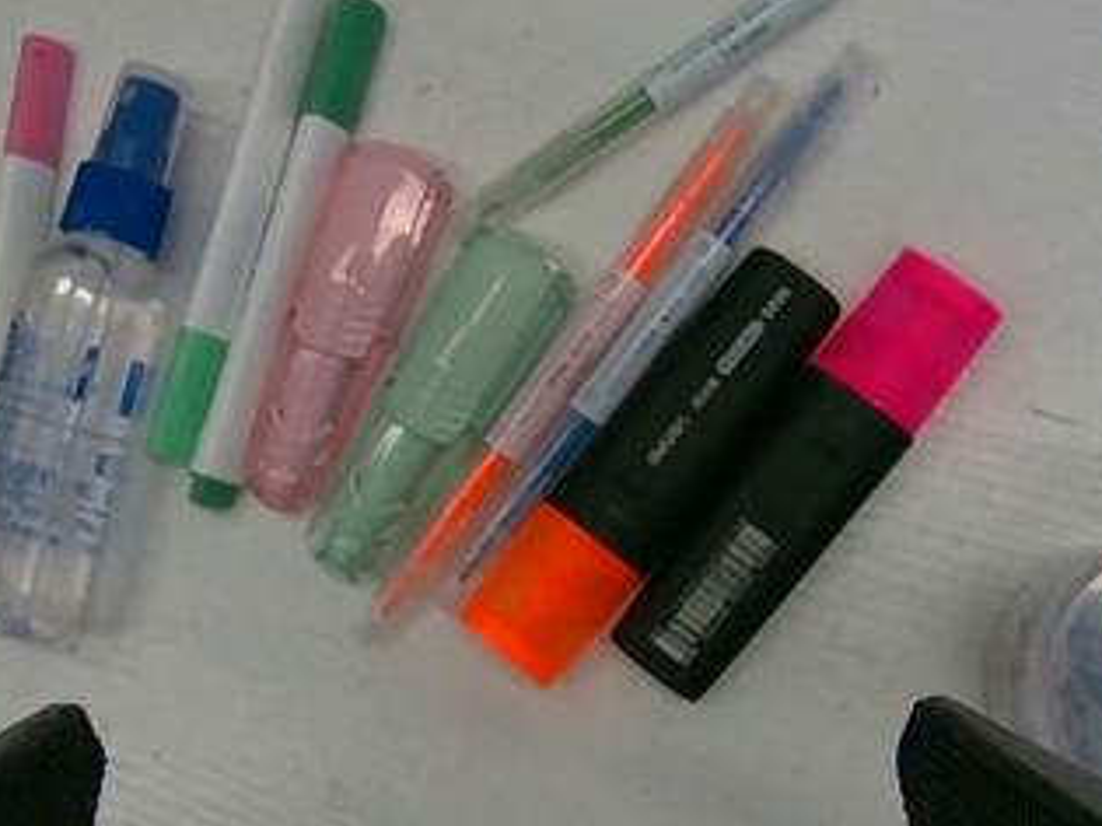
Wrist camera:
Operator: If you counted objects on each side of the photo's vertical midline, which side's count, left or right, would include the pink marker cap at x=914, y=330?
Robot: right
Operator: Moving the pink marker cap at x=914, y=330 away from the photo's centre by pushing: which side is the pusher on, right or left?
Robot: left
